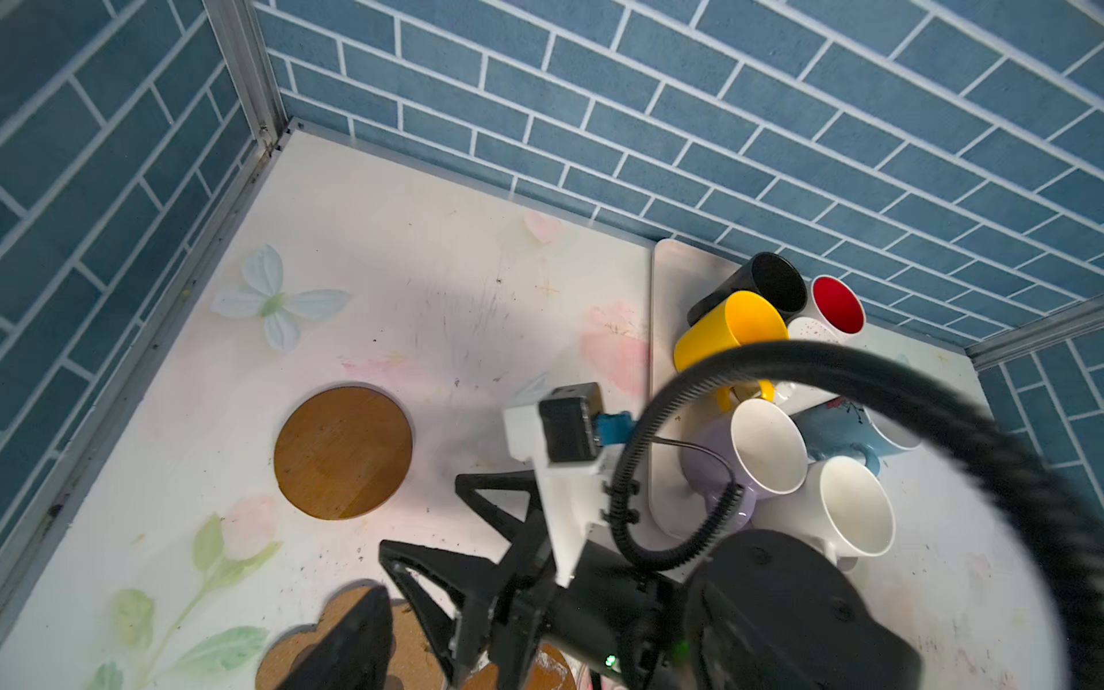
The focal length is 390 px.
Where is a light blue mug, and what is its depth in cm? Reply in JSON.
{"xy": [841, 427], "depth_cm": 42.2}
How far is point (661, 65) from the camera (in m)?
0.403
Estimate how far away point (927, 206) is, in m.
0.496
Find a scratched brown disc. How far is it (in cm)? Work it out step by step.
Position in the image: (347, 439)
Edges: (328, 390), (359, 515)
Span in the image = √((359 - 328)² + (515 - 390)²) = 129 px
Actual span ≈ 11.1 cm
Distance = focal length × actual span / span in the image = 390 × 11.1 / 129 = 33.6 cm
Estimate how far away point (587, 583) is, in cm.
19.8
